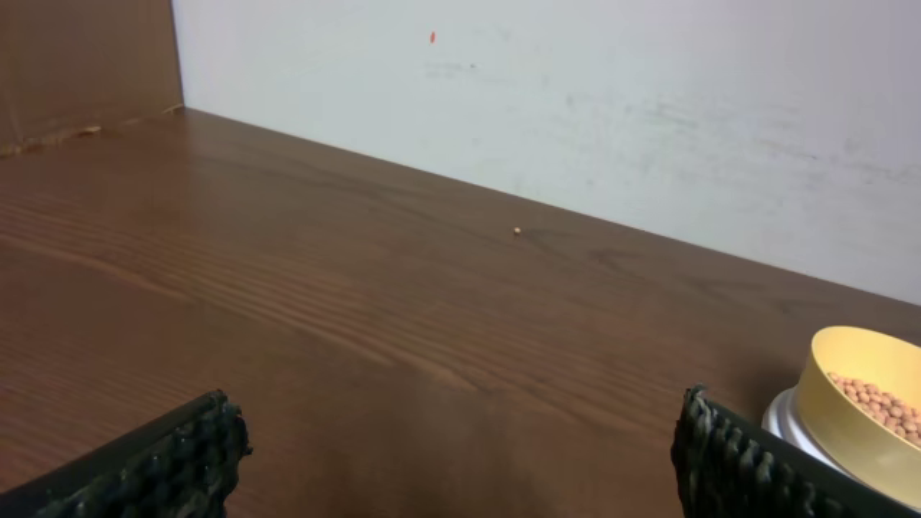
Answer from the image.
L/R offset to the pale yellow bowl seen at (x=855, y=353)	Right: 263 mm.
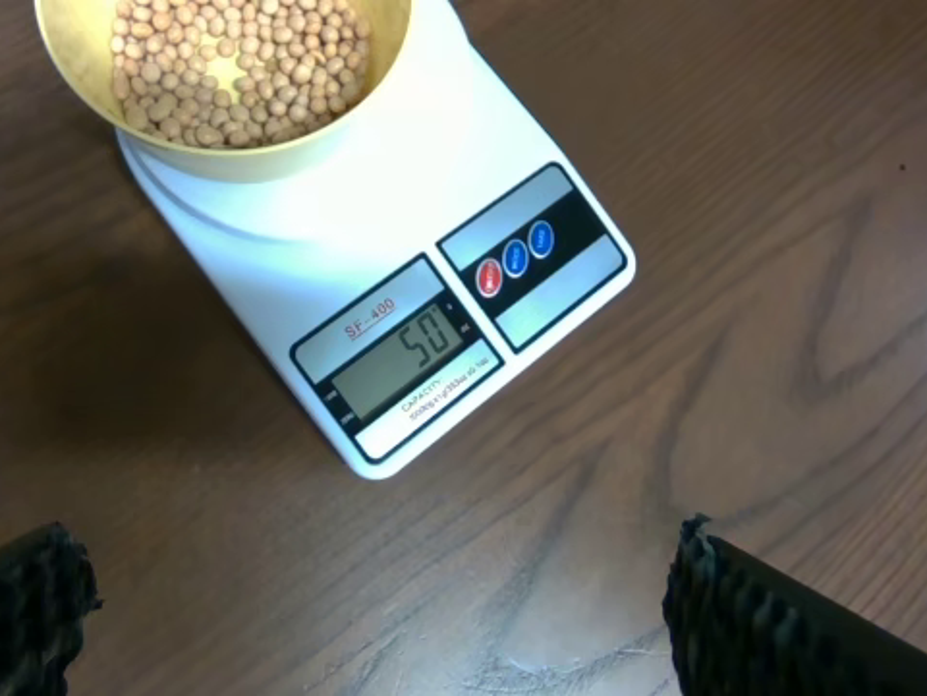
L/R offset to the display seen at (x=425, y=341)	Right: 15 mm.
